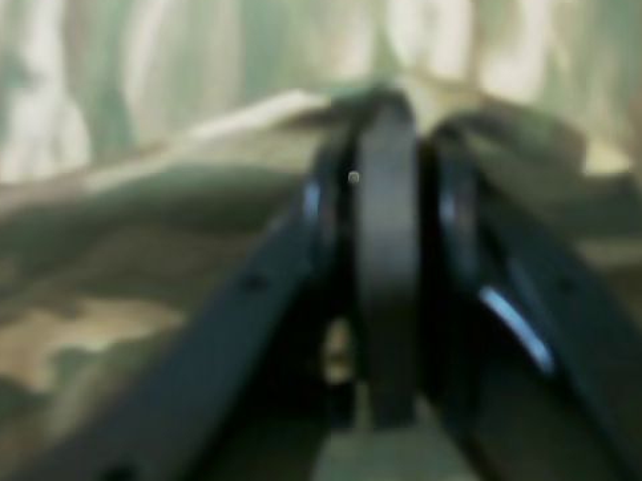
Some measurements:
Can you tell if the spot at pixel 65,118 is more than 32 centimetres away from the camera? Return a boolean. false
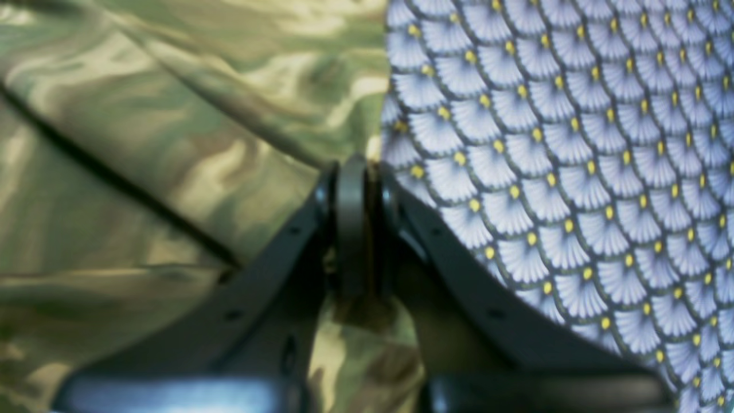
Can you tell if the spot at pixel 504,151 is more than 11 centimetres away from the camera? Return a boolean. true
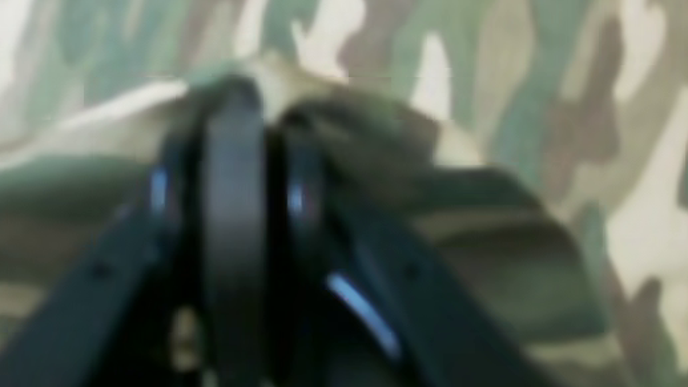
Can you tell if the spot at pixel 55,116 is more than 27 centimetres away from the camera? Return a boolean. false
